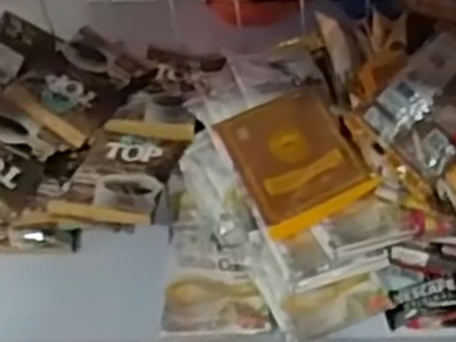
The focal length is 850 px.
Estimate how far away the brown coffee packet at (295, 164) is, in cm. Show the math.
Edge pixels: (267, 101), (330, 217)
Physical span ≈ 10.6 cm
Apparent span = √((330 - 267)² + (217 - 101)²) = 132 px
Distance from the camera = focal length · physical span / apparent span = 850 · 10.6 / 132 = 68.3 cm
